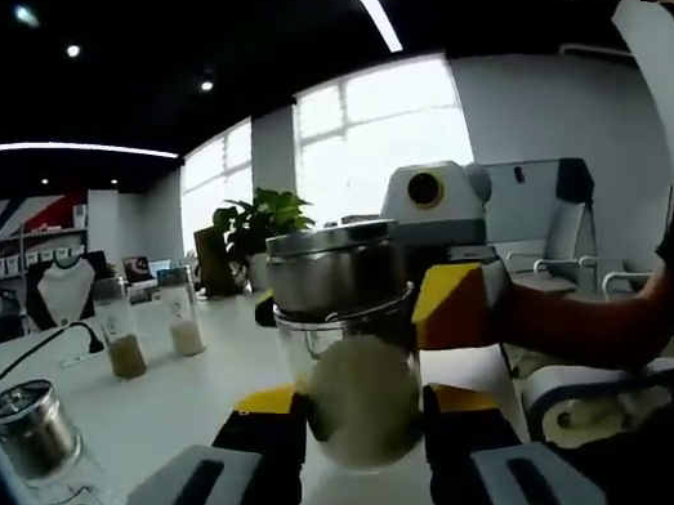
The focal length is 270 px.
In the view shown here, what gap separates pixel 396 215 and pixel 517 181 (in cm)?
194.3

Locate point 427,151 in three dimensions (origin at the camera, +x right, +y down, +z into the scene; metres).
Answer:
(0.767, -0.898, 2.162)

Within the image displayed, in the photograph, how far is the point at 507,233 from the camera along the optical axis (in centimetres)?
166.0

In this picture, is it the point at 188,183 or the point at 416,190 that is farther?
the point at 188,183

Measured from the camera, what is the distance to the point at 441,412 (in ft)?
0.23

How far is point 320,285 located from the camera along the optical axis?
0.07 meters

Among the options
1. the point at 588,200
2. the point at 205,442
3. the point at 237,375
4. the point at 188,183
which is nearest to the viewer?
the point at 205,442

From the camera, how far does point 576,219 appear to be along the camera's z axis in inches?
42.38

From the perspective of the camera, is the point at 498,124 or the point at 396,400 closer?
the point at 396,400

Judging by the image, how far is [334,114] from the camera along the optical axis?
2552 mm

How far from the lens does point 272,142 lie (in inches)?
112.72

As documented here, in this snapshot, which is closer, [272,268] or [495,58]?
[272,268]

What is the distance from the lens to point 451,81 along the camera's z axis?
6.431ft

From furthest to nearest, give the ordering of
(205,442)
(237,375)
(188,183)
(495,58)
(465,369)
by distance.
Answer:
(188,183)
(495,58)
(237,375)
(465,369)
(205,442)

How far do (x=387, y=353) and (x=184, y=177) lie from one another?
15.235 ft

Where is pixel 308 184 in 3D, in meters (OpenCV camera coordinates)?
(-0.300, -0.697, 2.733)

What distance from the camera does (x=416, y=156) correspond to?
2.21 metres

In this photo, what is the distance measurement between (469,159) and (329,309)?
2.36 m

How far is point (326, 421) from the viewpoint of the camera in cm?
7.5

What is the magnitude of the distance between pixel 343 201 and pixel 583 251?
2110 millimetres

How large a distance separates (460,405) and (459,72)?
8.798ft

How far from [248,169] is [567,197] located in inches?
128.96

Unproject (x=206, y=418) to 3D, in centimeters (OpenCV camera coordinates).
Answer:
(-11.0, 13.0, 17.1)
